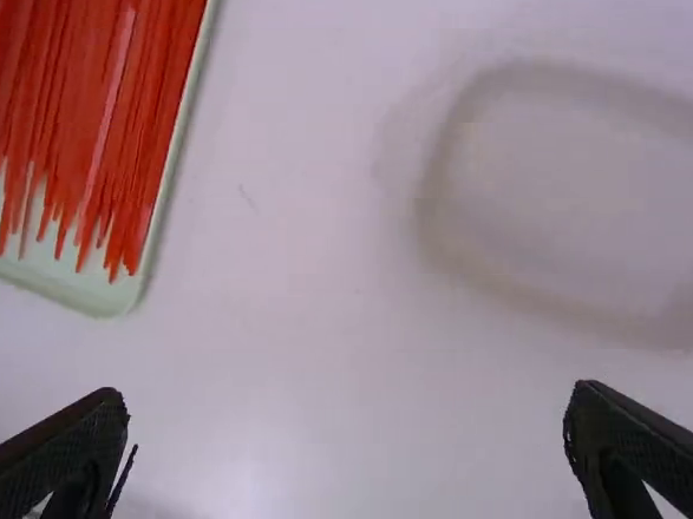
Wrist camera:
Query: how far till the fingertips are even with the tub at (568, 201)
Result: 190 millimeters.
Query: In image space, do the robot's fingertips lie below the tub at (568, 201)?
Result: Yes.
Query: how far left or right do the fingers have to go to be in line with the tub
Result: 132 millimeters to the right.
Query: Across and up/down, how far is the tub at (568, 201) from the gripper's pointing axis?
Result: 132 millimeters to the right, 26 millimeters down.
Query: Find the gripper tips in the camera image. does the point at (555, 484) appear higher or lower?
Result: Lower.
